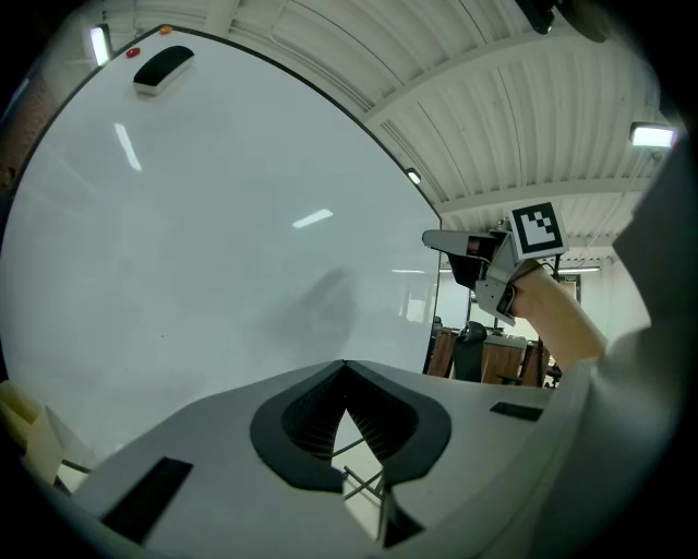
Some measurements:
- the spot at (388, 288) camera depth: 0.43 m
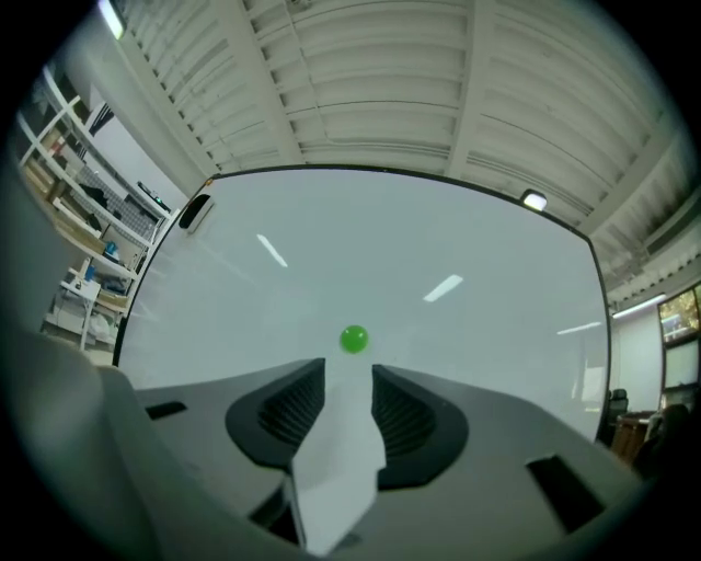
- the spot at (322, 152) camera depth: 1.46 m
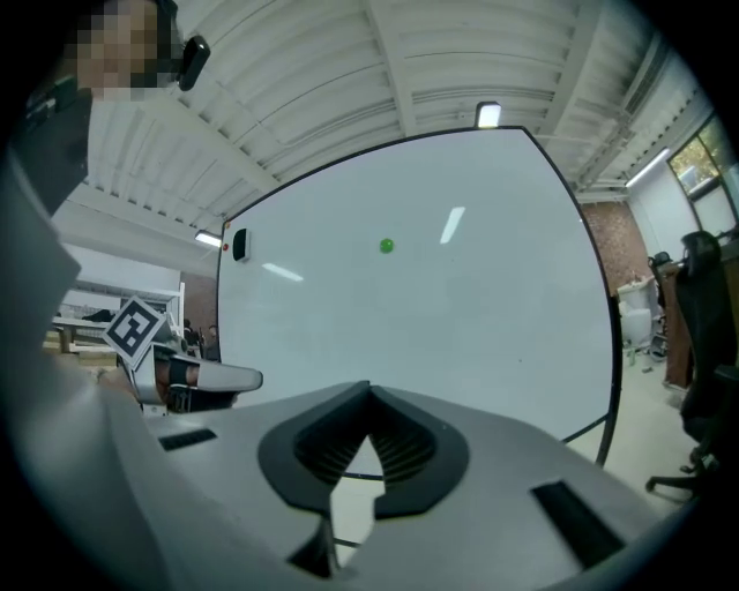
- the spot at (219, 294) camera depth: 0.54 m
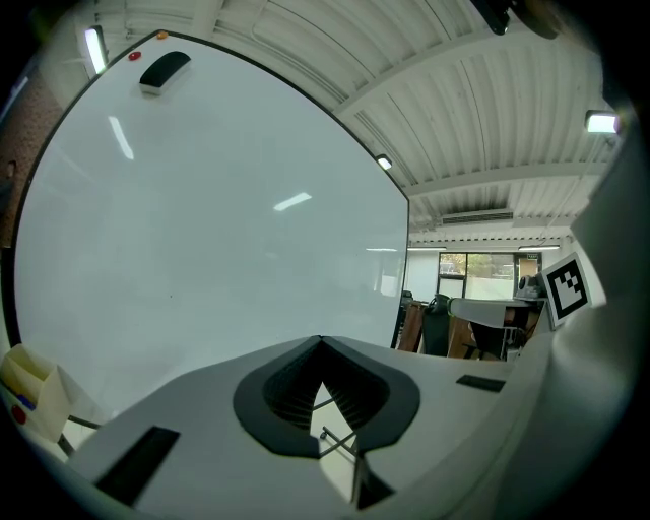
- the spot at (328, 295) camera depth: 0.38 m
